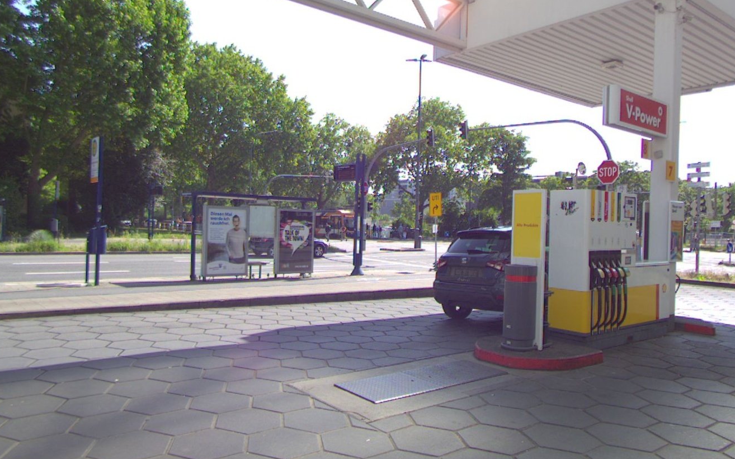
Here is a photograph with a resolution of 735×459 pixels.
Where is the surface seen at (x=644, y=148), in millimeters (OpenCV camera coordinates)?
(4251, -1192, 8704)

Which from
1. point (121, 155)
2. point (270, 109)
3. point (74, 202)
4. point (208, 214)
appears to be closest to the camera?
point (208, 214)

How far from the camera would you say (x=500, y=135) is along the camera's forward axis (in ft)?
234

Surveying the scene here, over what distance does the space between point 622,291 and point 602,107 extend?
237 centimetres

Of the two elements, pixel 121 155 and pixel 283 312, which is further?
pixel 121 155

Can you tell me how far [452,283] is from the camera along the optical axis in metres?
8.60

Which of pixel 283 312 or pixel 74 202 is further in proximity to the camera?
pixel 74 202

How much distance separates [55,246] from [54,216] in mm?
9802

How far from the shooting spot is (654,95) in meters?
8.58

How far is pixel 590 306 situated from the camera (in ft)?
22.8

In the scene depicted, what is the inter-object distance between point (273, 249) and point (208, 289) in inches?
185

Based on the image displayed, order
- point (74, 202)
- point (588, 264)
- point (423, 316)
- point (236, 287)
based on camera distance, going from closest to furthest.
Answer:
point (588, 264) < point (423, 316) < point (236, 287) < point (74, 202)

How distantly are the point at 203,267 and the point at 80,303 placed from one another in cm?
630

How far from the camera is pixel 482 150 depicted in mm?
72500

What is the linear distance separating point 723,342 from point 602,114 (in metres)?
3.30

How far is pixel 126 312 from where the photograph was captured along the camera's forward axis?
8153mm

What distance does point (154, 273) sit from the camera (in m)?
15.3

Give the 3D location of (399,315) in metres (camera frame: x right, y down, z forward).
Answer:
(0.50, 1.34, 9.04)

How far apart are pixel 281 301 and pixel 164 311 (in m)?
2.44

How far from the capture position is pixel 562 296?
6.97m

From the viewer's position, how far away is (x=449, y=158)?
7197cm

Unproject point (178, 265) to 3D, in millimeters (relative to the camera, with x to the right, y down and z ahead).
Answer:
(-6632, 1222, 18966)

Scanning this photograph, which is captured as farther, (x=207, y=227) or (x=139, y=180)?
(x=139, y=180)
